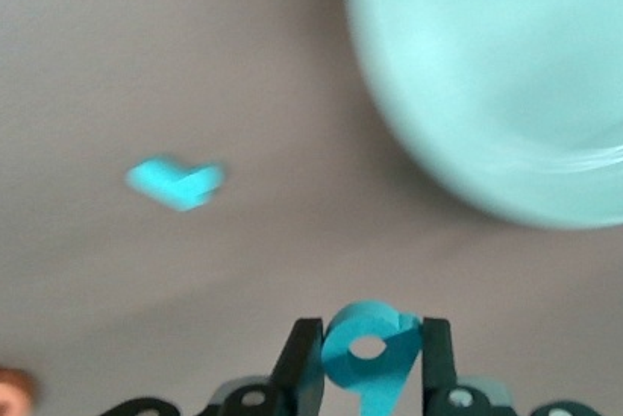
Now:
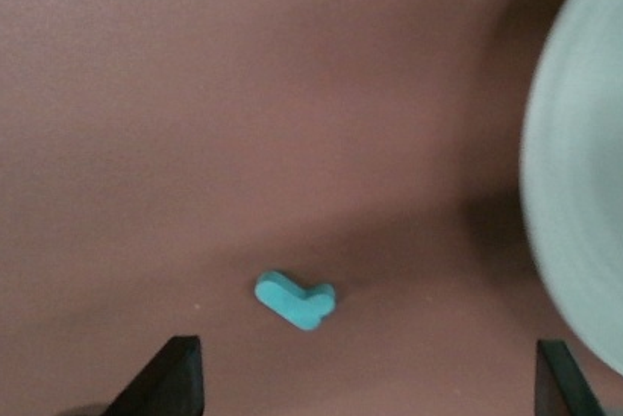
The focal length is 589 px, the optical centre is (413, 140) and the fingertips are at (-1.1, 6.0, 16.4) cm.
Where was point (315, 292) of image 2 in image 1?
[200, 168]
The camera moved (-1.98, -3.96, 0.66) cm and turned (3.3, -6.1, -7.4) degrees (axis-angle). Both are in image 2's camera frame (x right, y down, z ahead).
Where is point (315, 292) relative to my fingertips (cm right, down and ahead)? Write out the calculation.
In image 1: (200, 168)
Lens distortion: small
Corrected for the turn = (200, 168) rotated by (-3.3, 6.1, 7.4) degrees = (264, 178)
Disparity in y = 178 - 292 = -114 px
Pixels from centre = 178 - 140 = 38 px
Depth = (focal length × move down - pixels from centre × move ahead) / disparity = (589 × (-3.96) - 38 × 0.66) / (-114) = (-2332.44 - 25.08) / (-114) = -2357.52 / (-114) = 20.7 cm
Right of the camera = (x - centre x) × depth / focal length = (315 - 413) × 20.7 / 589 = -3.4 cm
Down from the camera = (y - centre y) × depth / focal length = (292 - 140) × 20.7 / 589 = 5.3 cm
Offset = (right, down, depth) - fingertips = (-3.4, 5.3, 20.7) - (-1.1, 6.0, 16.4) = (-2.3, -0.7, 4.3) cm
Between the fingers? no
